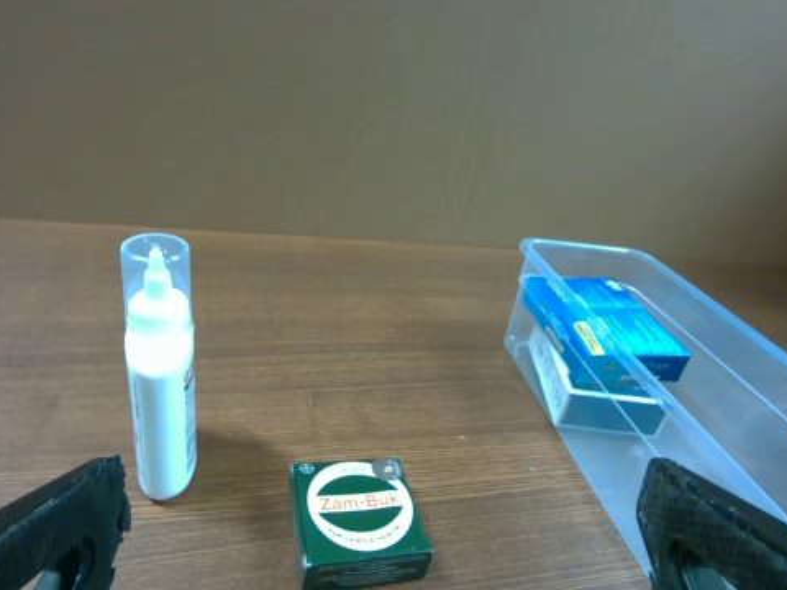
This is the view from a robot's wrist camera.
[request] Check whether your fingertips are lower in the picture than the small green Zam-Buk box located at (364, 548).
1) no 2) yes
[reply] 1) no
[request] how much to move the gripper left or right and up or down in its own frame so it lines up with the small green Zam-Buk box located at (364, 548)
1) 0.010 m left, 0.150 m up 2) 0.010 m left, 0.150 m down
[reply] 2) 0.010 m left, 0.150 m down
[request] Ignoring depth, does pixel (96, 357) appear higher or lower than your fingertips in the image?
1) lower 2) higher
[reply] 2) higher
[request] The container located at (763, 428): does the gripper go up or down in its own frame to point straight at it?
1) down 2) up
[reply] 1) down
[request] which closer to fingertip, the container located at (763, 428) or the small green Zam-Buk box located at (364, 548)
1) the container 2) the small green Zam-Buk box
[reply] 2) the small green Zam-Buk box
